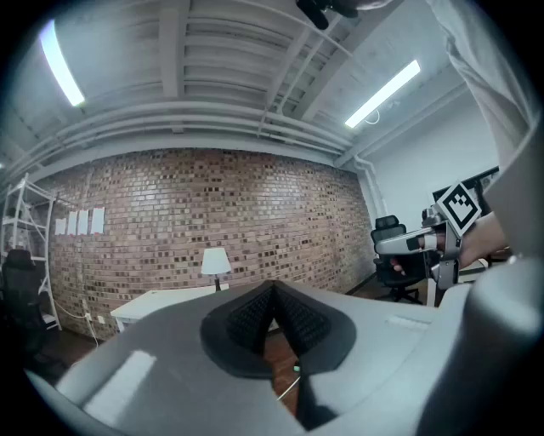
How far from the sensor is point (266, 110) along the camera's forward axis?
124.1 cm

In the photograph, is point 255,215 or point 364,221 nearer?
point 255,215

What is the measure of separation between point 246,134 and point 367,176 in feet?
8.25

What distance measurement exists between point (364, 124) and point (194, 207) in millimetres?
3299

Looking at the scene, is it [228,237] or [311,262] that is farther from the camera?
[311,262]

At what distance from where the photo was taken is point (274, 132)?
5.973 feet

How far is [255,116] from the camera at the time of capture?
1600 millimetres

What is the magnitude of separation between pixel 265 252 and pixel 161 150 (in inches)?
71.68

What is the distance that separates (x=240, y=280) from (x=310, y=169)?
1967mm

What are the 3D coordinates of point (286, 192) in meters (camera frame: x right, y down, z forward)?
(0.207, -0.360, 1.741)

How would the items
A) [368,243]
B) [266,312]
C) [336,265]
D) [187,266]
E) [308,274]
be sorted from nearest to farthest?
[266,312], [187,266], [308,274], [336,265], [368,243]

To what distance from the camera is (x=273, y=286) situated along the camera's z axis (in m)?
0.10

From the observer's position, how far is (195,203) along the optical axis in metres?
1.26

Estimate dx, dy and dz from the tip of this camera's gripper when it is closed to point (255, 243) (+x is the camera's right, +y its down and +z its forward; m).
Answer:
(-0.183, 0.237, 1.298)

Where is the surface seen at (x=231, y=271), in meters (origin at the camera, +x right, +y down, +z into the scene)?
(-0.408, 0.551, 1.240)

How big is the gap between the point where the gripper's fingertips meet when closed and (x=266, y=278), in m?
1.40

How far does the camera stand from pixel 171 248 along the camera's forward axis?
3.497ft

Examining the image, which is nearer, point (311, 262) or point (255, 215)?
point (255, 215)

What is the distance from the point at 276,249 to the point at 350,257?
4.659 feet

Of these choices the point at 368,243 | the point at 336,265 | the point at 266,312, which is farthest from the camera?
the point at 368,243

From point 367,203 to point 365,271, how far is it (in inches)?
60.42

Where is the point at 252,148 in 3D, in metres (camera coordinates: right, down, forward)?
(-0.262, -1.001, 1.707)

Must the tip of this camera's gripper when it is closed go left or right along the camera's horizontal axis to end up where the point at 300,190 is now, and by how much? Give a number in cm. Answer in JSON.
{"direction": "right", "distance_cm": 42.9}

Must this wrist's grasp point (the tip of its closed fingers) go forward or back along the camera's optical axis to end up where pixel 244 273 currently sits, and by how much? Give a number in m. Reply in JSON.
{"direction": "forward", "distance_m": 1.173}

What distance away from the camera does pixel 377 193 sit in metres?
2.18

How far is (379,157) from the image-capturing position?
6.885 ft

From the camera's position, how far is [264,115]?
1277mm
